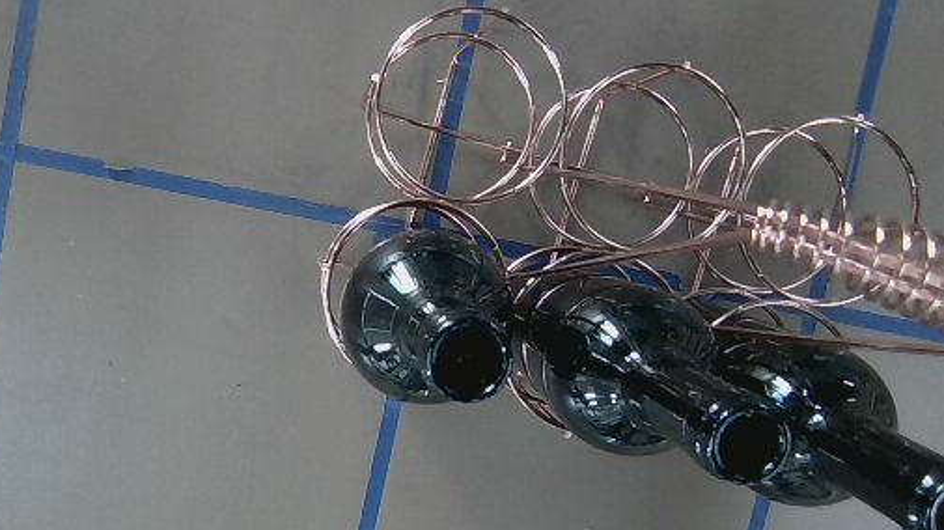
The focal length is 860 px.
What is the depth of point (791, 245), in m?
0.198
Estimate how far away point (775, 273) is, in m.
0.511
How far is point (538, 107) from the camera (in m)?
0.494
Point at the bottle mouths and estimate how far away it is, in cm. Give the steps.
Pixel: (471, 362)
Edges: (442, 390), (494, 329)
Size in the image = √((494 - 442)² + (390 - 329)²) = 80 px
Real size ≈ 2.4 cm
Depth = focal length · real size / size in the image = 860 · 2.4 / 80 = 25.8 cm
